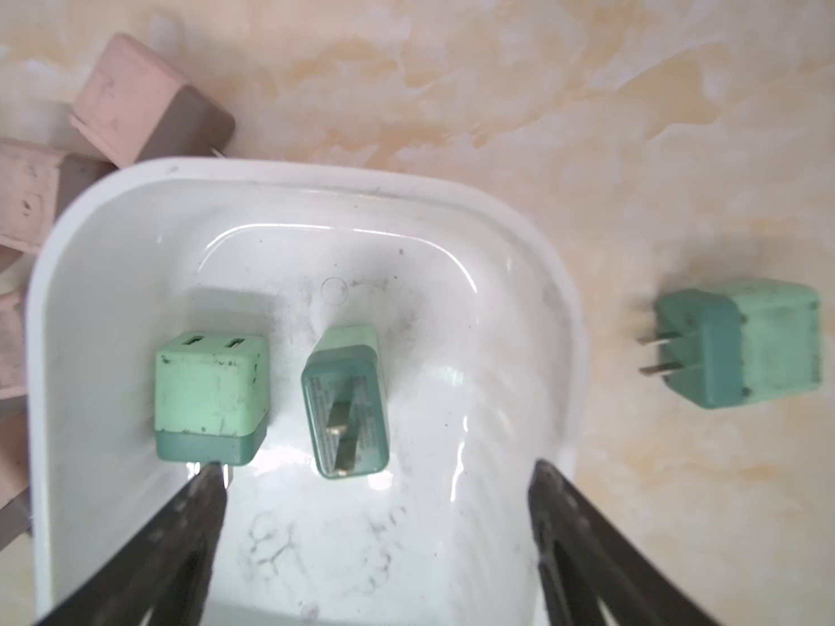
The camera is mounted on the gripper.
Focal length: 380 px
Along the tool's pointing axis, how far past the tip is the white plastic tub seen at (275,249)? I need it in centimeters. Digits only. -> 9.5
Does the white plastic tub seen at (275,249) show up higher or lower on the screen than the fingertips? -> higher
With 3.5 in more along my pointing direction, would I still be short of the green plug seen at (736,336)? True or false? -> false
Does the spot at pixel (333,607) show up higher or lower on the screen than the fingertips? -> lower
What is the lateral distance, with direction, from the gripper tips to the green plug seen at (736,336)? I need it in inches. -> right by 5.3
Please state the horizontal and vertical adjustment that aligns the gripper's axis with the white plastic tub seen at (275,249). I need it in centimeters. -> left by 4.9, up by 2.4
